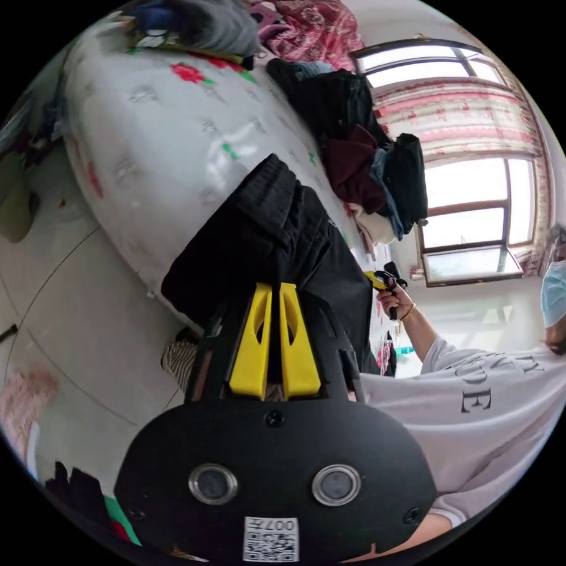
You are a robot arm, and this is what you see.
**Question:** The spot at x=371, y=196 vs the spot at x=324, y=371: how much deeper into the scene is the first? No need to be exact.
**Answer:** about 44 centimeters

**Question:** For this image, determine the depth of the spot at x=327, y=195. No need to be exact.
**Answer:** about 44 centimeters

**Question:** Depth estimate for the spot at x=152, y=155, please. No need to be exact.
**Answer:** about 11 centimeters

**Question:** Can you tell me which is farther away, the spot at x=142, y=311 or the spot at x=407, y=158?
**Answer:** the spot at x=142, y=311

**Question:** What depth would a depth sensor at the camera report for the spot at x=204, y=381? No need to be exact.
**Answer:** about 6 centimeters

